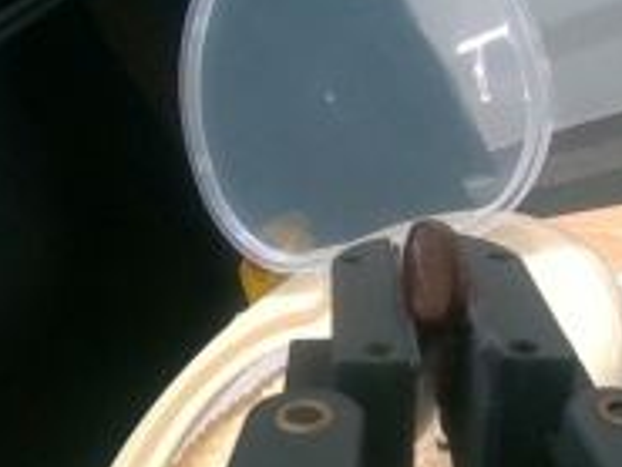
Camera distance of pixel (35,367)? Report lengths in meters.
1.306 m

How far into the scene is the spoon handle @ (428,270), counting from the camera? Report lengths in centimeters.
9.7 cm

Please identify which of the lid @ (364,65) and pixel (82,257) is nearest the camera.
The lid @ (364,65)

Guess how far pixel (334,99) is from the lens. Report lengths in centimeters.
26.2 cm

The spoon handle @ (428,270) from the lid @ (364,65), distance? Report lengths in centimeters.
16.3 cm

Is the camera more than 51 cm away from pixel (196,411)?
No

